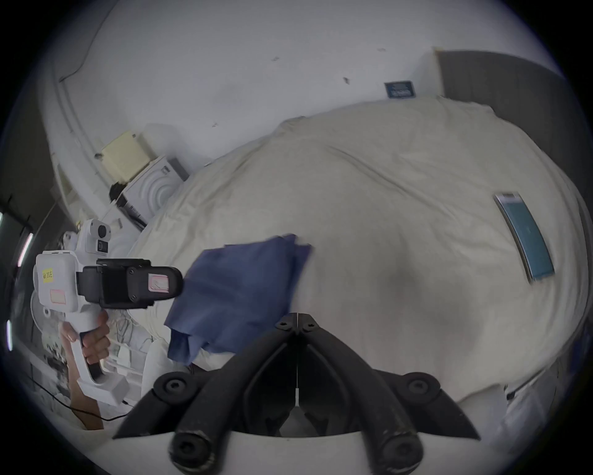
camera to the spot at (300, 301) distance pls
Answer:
Roughly 22.1 centimetres from the viewpoint.
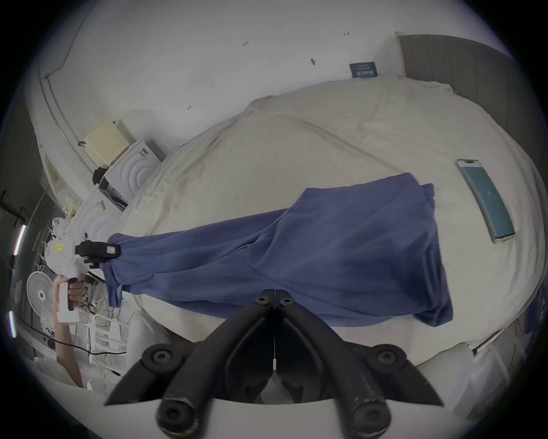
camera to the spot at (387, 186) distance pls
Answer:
Roughly 18.0 centimetres from the viewpoint.
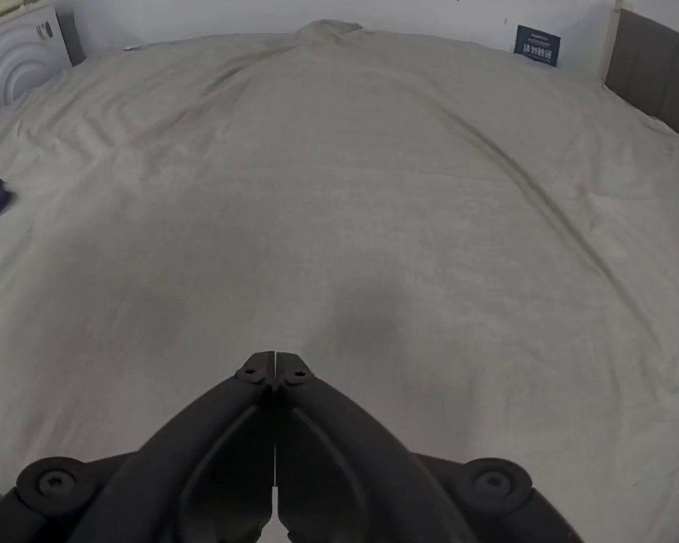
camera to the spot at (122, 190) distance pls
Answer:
Roughly 28.2 centimetres from the viewpoint.
